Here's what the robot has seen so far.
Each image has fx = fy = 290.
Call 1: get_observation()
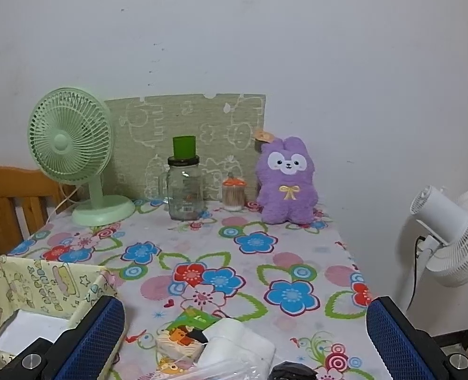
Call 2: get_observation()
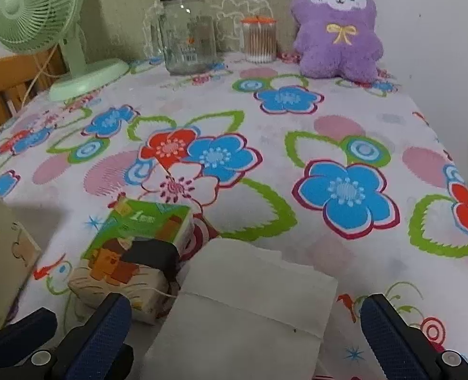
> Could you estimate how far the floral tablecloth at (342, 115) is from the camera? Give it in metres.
0.300 m
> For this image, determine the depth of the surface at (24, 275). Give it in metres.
0.160 m
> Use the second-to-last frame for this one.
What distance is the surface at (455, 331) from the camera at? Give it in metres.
0.933 m
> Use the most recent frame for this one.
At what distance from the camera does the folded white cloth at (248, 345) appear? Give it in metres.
0.106 m
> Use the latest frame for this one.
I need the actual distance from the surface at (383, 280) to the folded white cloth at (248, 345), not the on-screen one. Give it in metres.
0.092 m
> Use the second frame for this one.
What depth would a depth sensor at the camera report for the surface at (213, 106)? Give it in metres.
0.331 m
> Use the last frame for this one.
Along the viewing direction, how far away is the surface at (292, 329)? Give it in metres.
0.112 m
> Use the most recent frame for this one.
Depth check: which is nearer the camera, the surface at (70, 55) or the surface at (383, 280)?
the surface at (383, 280)
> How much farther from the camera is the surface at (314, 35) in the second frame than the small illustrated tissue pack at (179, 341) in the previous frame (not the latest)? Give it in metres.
0.086 m
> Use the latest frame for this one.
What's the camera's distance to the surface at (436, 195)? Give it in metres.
0.196 m
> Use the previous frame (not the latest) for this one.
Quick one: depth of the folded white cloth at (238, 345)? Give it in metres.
0.272 m
